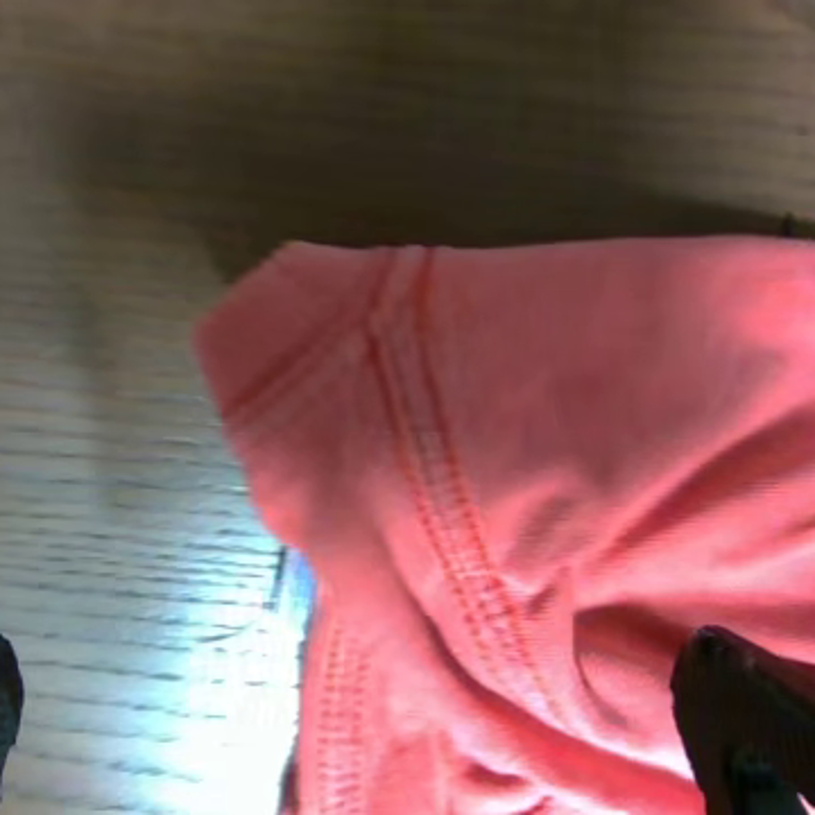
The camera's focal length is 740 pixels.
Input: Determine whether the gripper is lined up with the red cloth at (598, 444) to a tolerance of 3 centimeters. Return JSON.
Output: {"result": false}
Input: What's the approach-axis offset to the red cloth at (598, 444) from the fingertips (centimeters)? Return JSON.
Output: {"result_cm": 5.3}
